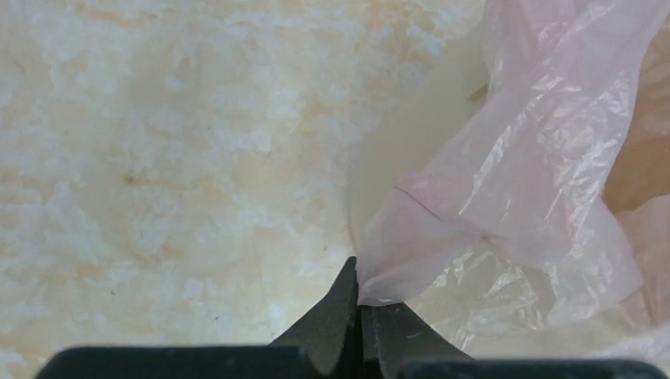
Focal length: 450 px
**Does the camera see pixel (393,220) at a greater distance than pixel (371,57)? Return a boolean.**
false

**Is pixel (576,77) more than 0.06 m from where the picture was taken? Return a boolean.**
true

**Say how far pixel (290,5) is from pixel (157,23).**
0.115 m

**Distance, pixel (541,89) to pixel (393,220)?**
0.063 m

**Depth comparison between pixel (541,89) and pixel (290,5): which is farther?**
pixel (290,5)

**Looking at this photo, what's the depth of pixel (139,16)?**
0.375 m

**Please compute the straight-line distance between pixel (139,16) and pixel (576,77).**
0.347 m

